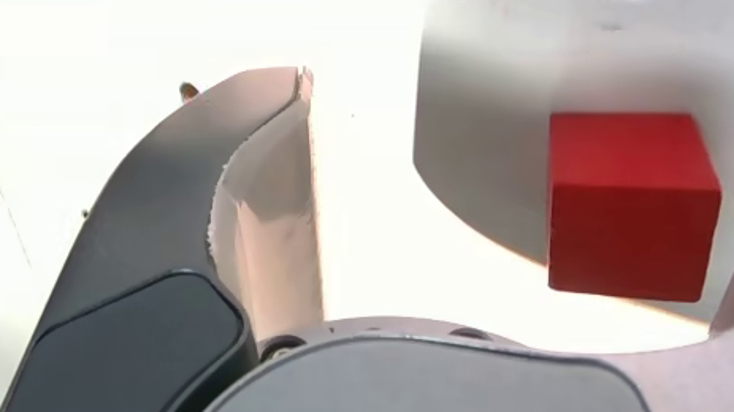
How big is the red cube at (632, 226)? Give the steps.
Real span: about 5.5 cm
Endpoints: (631, 298), (636, 113)
Span in the image = sqrt((636 - 631)^2 + (298 - 113)^2) = 185 px
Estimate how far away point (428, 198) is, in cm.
23.1
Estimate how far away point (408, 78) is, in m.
0.208
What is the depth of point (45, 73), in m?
0.259
